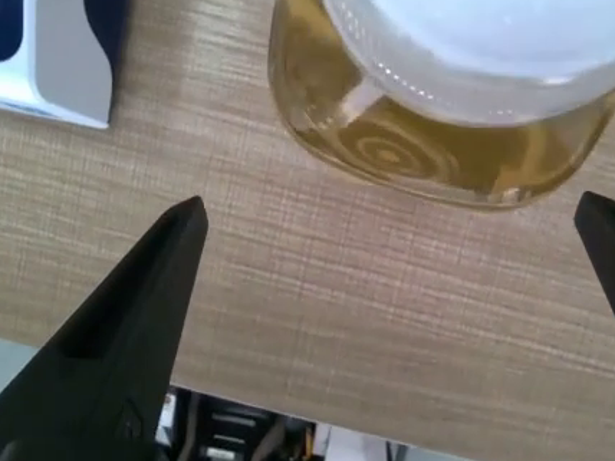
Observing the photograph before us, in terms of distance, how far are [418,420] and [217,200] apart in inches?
5.35

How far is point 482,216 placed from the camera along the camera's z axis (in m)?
0.20

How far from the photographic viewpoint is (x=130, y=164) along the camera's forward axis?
0.714ft

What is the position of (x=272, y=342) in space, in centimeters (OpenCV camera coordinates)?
(-1.5, 5.1, 21.6)

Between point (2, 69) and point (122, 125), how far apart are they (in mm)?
51

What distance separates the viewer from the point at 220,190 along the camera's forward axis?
0.704ft

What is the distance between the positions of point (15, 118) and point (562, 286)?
258 mm

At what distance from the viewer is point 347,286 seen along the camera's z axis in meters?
0.21

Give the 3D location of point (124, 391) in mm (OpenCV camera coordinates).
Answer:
(-30, 27, 81)

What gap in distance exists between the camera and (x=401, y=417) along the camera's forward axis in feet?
0.69

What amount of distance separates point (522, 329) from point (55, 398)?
187mm

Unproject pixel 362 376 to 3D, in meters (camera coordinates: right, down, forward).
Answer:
(0.026, 0.067, 0.212)

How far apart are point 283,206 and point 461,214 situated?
0.08 m

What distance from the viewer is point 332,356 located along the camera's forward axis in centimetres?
21.3

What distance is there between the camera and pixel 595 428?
0.667 feet

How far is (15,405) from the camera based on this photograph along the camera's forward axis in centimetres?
7.3

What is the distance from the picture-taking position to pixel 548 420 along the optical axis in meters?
0.20

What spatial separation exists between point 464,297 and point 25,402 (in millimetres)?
173
